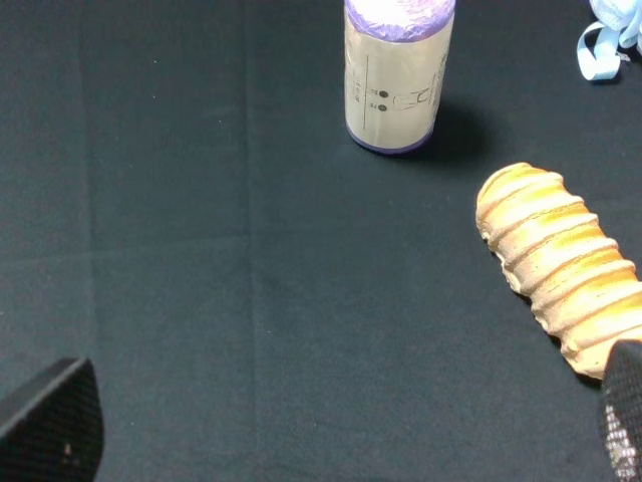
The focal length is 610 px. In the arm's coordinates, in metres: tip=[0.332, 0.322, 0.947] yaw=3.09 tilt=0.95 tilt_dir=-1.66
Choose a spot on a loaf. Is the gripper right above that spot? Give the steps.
Loaf: at (558, 258)
Spot straight below the gripper: below the picture
Gap right in the picture ≈ 0.138 m
Gap up in the picture ≈ 0.133 m
Picture right, in the arm's axes = (cos(yaw), sin(yaw)) = (cos(3.09), sin(3.09)) = (-0.999, 0.052)
Picture up, in the arm's axes = (-sin(yaw), cos(yaw)) = (-0.052, -0.999)
Move = gap right × picture right + gap up × picture up = 0.138 × (-0.999, 0.052) + 0.133 × (-0.052, -0.999) = (-0.145, -0.126) m
Target = tip + move = (0.332, 0.322) + (-0.145, -0.126) = (0.187, 0.196) m
Distance to move = √((-0.145)² + (-0.126)²) = 0.192 m
Lined up (within 0.02 m)? 0.192 ≥ 0.02, so no
